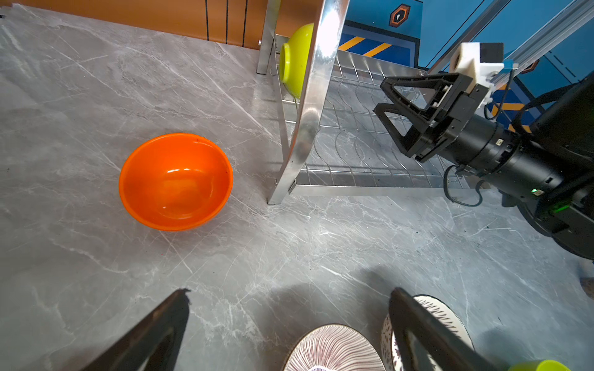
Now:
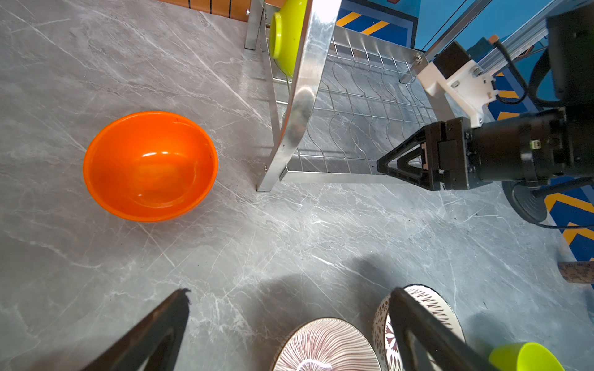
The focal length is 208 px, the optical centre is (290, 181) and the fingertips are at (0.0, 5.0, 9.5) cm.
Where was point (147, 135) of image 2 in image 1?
[171, 153]
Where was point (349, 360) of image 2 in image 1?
[357, 368]
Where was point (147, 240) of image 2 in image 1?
[168, 248]
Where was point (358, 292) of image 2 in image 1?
[366, 303]
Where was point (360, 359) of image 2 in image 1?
[368, 367]
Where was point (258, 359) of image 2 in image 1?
[269, 365]
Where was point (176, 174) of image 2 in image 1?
[195, 188]
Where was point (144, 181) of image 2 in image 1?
[167, 194]
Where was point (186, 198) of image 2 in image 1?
[203, 210]
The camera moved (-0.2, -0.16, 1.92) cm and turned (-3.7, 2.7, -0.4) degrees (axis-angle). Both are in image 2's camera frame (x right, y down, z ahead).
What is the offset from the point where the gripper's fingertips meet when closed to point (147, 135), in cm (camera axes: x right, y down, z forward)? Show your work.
Same point in image 1: (171, 153)
Lens distortion: small
Without the rotation = (171, 153) rotated by (3.7, -2.7, 0.4) degrees = (156, 137)
Disparity in x = 156 − 147 = 9 px, too small to triangulate
Depth ≈ 22.0 cm
Right of the camera ≈ -15.1 cm
Down from the camera ≈ -4.6 cm
Offset = (right, down, depth) − fingertips = (-15.1, -4.6, 22.0) − (0.0, 5.0, 9.5) = (-15.1, -9.6, 12.5) cm
If I closed now, would that point be between the fingertips? no
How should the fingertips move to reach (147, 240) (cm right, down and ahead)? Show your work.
Same point in image 1: (168, 248)
Lens distortion: small
Without the rotation = (168, 248) rotated by (3.7, -2.7, 0.4) degrees = (156, 234)
Disparity in x = 156 − 147 = 9 px, too small to triangulate
Depth ≈ 22.2 cm
Right of the camera ≈ -15.3 cm
Down from the camera ≈ 5.8 cm
Offset = (right, down, depth) − fingertips = (-15.3, 5.8, 22.2) − (0.0, 5.0, 9.5) = (-15.3, 0.8, 12.7) cm
If I closed now, would that point be between the fingertips? no
